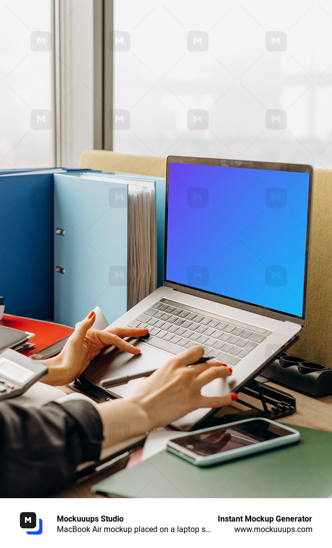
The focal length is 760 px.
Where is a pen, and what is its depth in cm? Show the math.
Location: (131, 377)
Opposite edges: (101, 384), (208, 358)
Apparent size = √((208 - 101)² + (384 - 358)²) = 110 px
Actual size ≈ 14.3 cm
Distance = focal length × actual size / apparent size = 760 × 14.3 / 110 = 98.8 cm
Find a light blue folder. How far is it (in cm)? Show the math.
Location: (95, 244)
Opposite edges: (74, 325), (108, 174)
Apparent size = √((108 - 74)² + (325 - 174)²) = 155 px
Actual size ≈ 27.3 cm
Distance = focal length × actual size / apparent size = 760 × 27.3 / 155 = 133.9 cm
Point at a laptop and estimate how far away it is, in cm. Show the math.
Location: (222, 272)
Opposite edges: (174, 426), (275, 165)
Apparent size = √((275 - 174)² + (426 - 165)²) = 280 px
Actual size ≈ 40.3 cm
Distance = focal length × actual size / apparent size = 760 × 40.3 / 280 = 109.4 cm
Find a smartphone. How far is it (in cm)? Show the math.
Location: (232, 441)
Opposite edges: (168, 450), (298, 432)
Apparent size = √((298 - 168)² + (450 - 432)²) = 131 px
Actual size ≈ 16.2 cm
Distance = focal length × actual size / apparent size = 760 × 16.2 / 131 = 94.0 cm
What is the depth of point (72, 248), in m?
1.390
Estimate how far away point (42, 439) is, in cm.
86.3
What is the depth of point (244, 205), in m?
1.081
